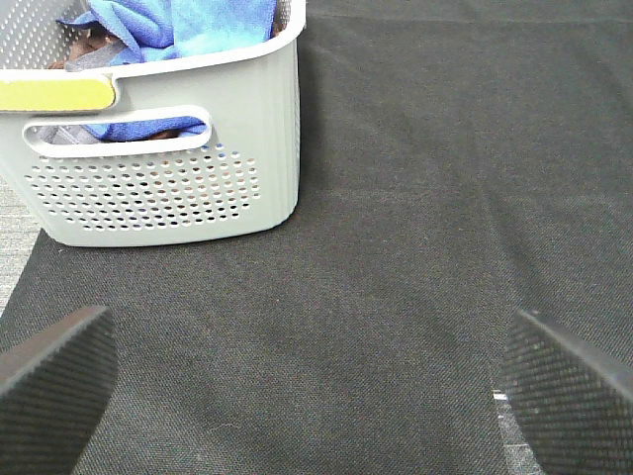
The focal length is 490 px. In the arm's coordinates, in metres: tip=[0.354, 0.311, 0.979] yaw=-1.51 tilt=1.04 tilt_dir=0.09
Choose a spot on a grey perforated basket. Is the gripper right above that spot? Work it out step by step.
Grey perforated basket: at (169, 189)
Going straight down, the gripper lands: below the image
Error right in the image ≈ -0.117 m
Error up in the image ≈ 0.204 m
Image right, in the arm's axes = (cos(yaw), sin(yaw)) = (cos(-1.51), sin(-1.51)) = (0.061, -0.998)
Image up, in the arm's axes = (-sin(yaw), cos(yaw)) = (0.998, 0.061)
Move = error right * image right + error up * image up = -0.117 * (0.061, -0.998) + 0.204 * (0.998, 0.061) = (0.196, 0.129) m
New position = tip + move = (0.354, 0.311) + (0.196, 0.129) = (0.550, 0.440) m
Length of the move = sqrt(0.196^2 + 0.129^2) = 0.235 m
Lined up (within 0.02 m)? 0.235 >= 0.02, so no
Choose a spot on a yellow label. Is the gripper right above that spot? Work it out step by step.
Yellow label: at (54, 94)
Going straight down, the gripper lands: below the image
Error right in the image ≈ -0.156 m
Error up in the image ≈ 0.190 m
Image right, in the arm's axes = (cos(yaw), sin(yaw)) = (cos(-1.51), sin(-1.51)) = (0.061, -0.998)
Image up, in the arm's axes = (-sin(yaw), cos(yaw)) = (0.998, 0.061)
Move = error right * image right + error up * image up = -0.156 * (0.061, -0.998) + 0.190 * (0.998, 0.061) = (0.180, 0.167) m
New position = tip + move = (0.354, 0.311) + (0.180, 0.167) = (0.534, 0.478) m
Length of the move = sqrt(0.180^2 + 0.167^2) = 0.246 m
Lined up (within 0.02 m)? 0.246 >= 0.02, so no
